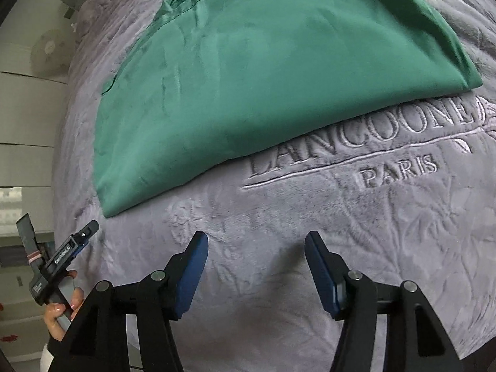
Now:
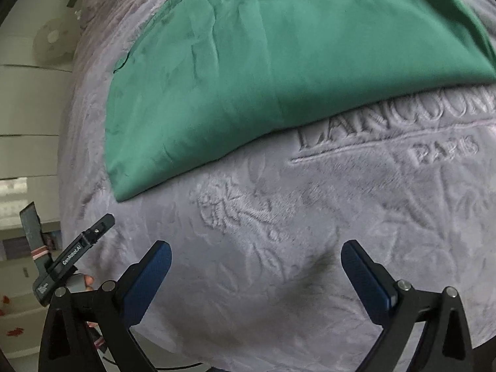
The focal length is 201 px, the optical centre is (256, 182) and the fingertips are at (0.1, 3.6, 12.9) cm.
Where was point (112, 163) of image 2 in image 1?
[100, 181]
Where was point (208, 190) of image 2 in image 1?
[177, 211]
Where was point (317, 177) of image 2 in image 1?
[263, 202]
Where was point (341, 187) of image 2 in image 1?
[284, 212]
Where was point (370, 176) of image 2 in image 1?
[312, 201]
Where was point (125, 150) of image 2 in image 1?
[110, 171]
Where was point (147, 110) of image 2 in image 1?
[128, 136]
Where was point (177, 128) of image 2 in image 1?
[148, 157]
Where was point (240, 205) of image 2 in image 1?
[201, 226]
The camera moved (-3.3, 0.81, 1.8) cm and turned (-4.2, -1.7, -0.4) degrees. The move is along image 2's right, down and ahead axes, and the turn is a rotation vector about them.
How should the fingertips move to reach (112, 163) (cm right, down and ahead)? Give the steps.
In image 1: (100, 181)
Lens distortion: too large to triangulate
Estimated depth: about 24.1 cm
Right of the camera: about -21.4 cm
Down from the camera: about -2.8 cm
Offset = (right, down, depth) - fingertips = (-21.4, -2.8, 24.1) - (0.1, 3.6, 12.9) = (-21.5, -6.4, 11.2) cm
Between the fingers? no
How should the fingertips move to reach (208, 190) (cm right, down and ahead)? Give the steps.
In image 1: (177, 211)
Lens distortion: too large to triangulate
Estimated depth: about 18.9 cm
Right of the camera = (x - centre x) * depth / focal length = (208 - 256) * 18.9 / 201 = -4.5 cm
Down from the camera = (y - centre y) * depth / focal length = (190 - 182) * 18.9 / 201 = 0.8 cm
Offset = (right, down, depth) - fingertips = (-4.5, 0.8, 18.9) - (0.1, 3.6, 12.9) = (-4.6, -2.8, 6.0) cm
Between the fingers? no
